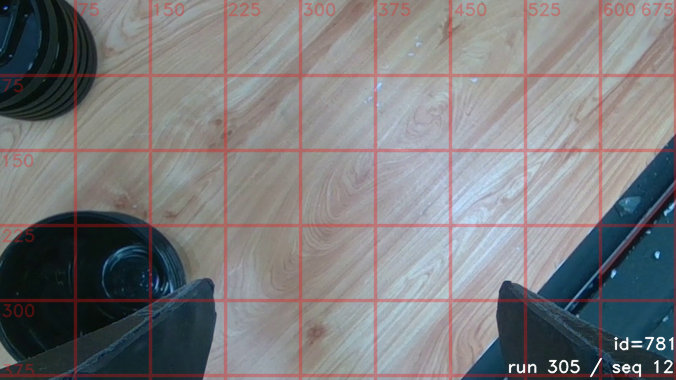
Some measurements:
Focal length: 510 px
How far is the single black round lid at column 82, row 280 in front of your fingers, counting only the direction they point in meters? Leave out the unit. 0.100
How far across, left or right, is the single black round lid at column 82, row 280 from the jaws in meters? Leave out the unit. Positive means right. -0.178
